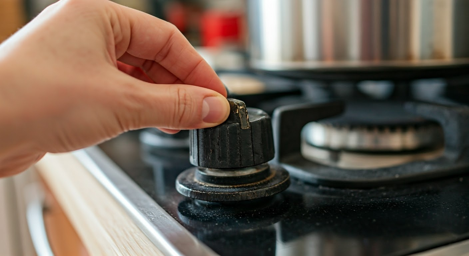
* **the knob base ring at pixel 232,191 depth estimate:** 29.2 centimetres
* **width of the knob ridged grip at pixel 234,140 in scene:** 3.9 centimetres
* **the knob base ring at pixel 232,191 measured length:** 5.2 centimetres
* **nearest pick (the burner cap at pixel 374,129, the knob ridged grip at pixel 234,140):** The knob ridged grip
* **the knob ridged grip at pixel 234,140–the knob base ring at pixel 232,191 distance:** 2.3 centimetres
